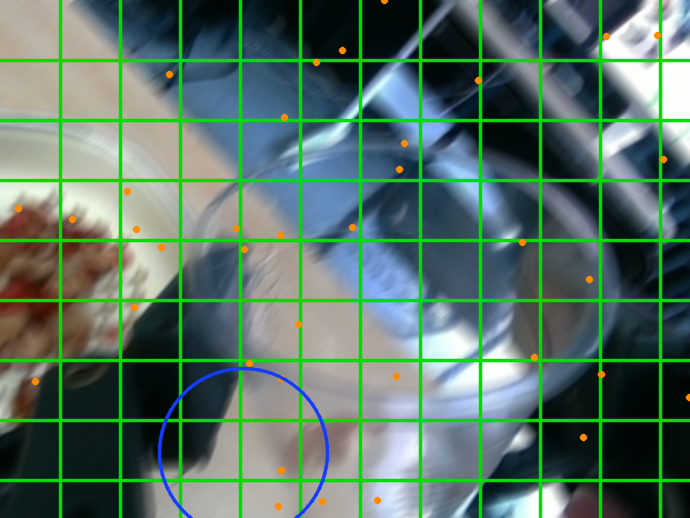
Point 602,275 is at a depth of 0.08m.
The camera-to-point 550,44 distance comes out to 1.50m.
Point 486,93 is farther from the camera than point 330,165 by 1.58m.
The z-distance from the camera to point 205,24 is 1.60m.
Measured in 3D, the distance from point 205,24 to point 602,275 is 1.80m.
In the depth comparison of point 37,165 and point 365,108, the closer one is point 37,165.
